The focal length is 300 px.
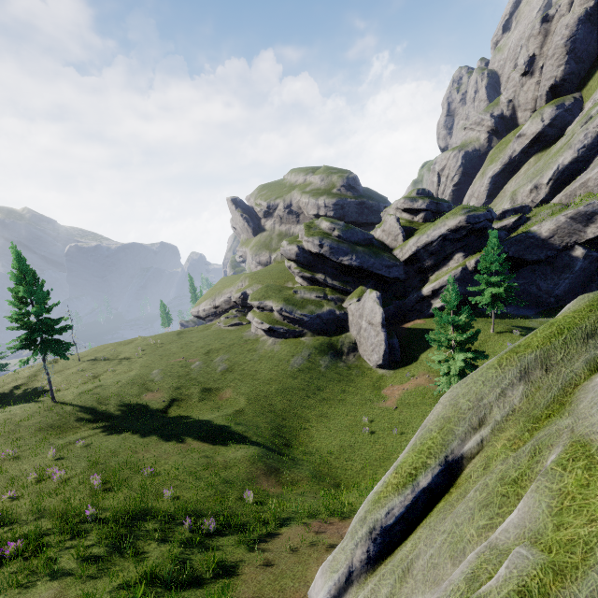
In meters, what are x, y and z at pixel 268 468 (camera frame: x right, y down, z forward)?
(-2.09, 11.66, 20.56)

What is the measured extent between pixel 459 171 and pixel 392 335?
53.7m

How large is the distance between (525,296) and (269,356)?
34.0 meters

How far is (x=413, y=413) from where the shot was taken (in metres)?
25.8

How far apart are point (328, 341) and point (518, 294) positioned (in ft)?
85.2

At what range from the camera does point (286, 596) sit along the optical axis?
9930 mm

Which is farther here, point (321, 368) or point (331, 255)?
point (331, 255)

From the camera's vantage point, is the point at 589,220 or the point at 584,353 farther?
the point at 589,220

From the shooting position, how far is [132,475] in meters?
19.2

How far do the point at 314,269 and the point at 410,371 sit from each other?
20454 mm

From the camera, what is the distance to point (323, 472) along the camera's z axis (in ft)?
70.5

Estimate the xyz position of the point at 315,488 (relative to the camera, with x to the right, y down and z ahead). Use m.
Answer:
(1.06, 12.26, 19.38)

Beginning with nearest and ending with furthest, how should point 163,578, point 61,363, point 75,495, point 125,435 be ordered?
point 163,578
point 75,495
point 125,435
point 61,363

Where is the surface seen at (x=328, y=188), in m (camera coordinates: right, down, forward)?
(6.68, -25.11, 67.81)

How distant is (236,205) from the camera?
78.4 metres

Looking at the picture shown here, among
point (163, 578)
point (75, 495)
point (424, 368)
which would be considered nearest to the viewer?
point (163, 578)

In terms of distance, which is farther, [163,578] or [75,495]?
[75,495]

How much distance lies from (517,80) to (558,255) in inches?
2088

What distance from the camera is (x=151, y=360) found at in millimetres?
39906

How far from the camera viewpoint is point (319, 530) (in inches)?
545

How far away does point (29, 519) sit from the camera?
15172 mm

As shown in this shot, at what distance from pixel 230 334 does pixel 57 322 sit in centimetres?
2231

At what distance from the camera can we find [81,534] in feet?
42.5
